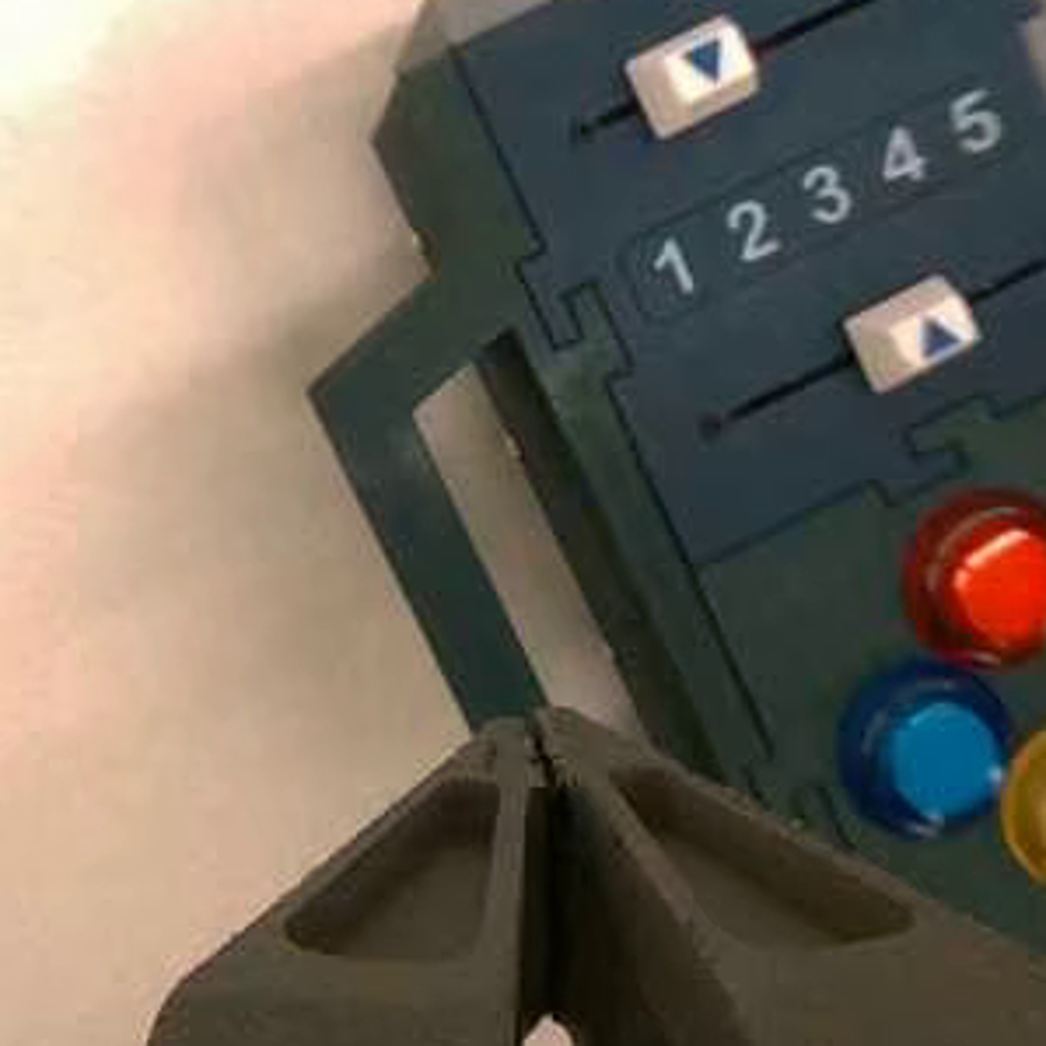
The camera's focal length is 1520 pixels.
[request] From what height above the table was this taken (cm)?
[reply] roughly 34.5 cm
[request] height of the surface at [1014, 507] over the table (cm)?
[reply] roughly 9.0 cm
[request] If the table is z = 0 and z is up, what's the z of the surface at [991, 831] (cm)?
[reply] roughly 8.7 cm
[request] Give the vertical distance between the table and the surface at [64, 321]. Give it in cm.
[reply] roughly 0.0 cm
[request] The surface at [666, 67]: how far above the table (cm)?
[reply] roughly 10.1 cm
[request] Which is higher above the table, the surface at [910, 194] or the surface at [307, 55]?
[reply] the surface at [910, 194]
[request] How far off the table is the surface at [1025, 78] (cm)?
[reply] roughly 8.6 cm
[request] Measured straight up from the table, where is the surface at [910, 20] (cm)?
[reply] roughly 8.6 cm
